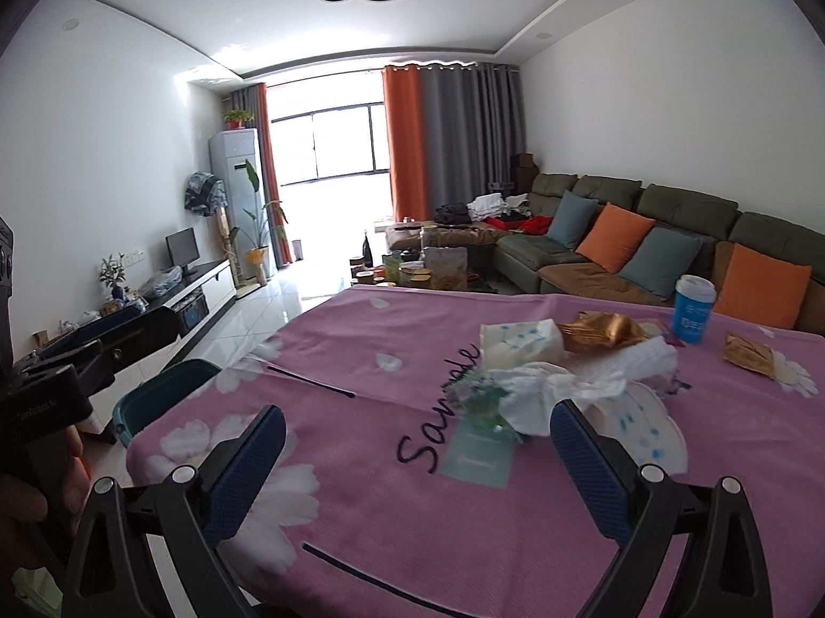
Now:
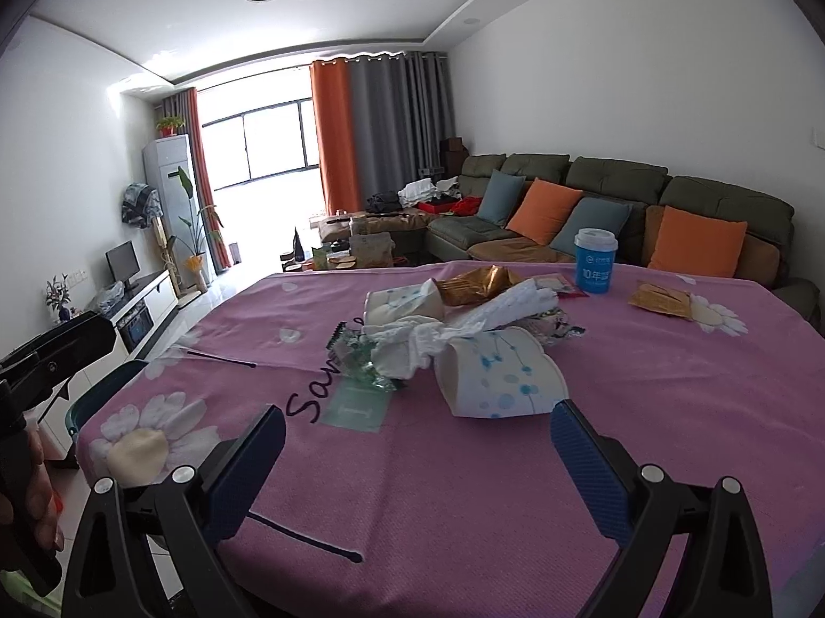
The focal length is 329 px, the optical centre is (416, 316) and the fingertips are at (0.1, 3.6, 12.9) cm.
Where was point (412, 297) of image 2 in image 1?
[531, 337]
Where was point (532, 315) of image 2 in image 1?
[659, 374]
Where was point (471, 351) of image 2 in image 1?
[612, 413]
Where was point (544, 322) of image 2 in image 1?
[662, 378]
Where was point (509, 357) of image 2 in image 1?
[638, 418]
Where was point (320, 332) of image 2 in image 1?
[426, 364]
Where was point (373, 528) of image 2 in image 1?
[507, 594]
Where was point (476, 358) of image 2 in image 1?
[616, 420]
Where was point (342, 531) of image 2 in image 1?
[474, 597]
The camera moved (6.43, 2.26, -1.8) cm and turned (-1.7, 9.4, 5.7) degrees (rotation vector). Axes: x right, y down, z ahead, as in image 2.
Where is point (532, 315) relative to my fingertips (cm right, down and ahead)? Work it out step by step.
Same point in image 1: (659, 374)
Lens distortion: too large to triangulate
Estimated depth ≈ 26.5 cm
Right of the camera ≈ 9.7 cm
Down from the camera ≈ -0.1 cm
Offset = (right, down, depth) − fingertips = (9.7, -0.1, 26.5) − (0.1, 3.6, 12.9) = (9.6, -3.7, 13.6) cm
Would the fingertips close on that exact spot? no
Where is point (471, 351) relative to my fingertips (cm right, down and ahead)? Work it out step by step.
Same point in image 1: (612, 413)
Lens distortion: too large to triangulate
Estimated depth ≈ 21.2 cm
Right of the camera = (x − centre x) × depth ÷ focal length = (471 − 416) × 21.2 ÷ 329 = 3.5 cm
Down from the camera = (y − centre y) × depth ÷ focal length = (351 − 316) × 21.2 ÷ 329 = 2.3 cm
Offset = (right, down, depth) − fingertips = (3.5, 2.3, 21.2) − (0.1, 3.6, 12.9) = (3.4, -1.3, 8.3) cm
Would the fingertips close on that exact spot? no
